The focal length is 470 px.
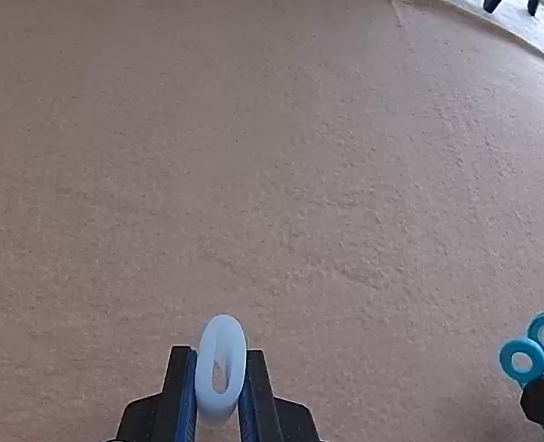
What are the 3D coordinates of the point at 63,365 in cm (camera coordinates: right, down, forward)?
(-6.5, 4.5, 13.2)

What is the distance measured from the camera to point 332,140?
0.224 m

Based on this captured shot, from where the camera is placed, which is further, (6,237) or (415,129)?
(415,129)

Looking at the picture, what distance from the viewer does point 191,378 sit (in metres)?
0.101

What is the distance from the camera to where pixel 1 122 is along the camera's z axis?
0.165 metres

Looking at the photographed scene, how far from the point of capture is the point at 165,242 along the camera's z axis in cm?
16.6

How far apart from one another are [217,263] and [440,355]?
4.00 inches

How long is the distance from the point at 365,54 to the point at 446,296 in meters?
0.156

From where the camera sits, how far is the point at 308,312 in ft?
0.569

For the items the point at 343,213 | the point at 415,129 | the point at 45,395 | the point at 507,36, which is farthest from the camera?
the point at 507,36

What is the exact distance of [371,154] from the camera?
0.754ft

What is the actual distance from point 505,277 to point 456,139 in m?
0.089

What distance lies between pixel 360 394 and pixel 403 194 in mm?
102

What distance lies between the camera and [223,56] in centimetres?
22.8

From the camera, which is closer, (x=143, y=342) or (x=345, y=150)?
(x=143, y=342)

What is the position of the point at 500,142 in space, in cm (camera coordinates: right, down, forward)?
(15.4, -5.2, 28.8)

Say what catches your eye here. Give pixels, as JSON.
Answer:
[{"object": "white cap", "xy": [221, 376]}]

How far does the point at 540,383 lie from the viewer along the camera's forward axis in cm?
15.6
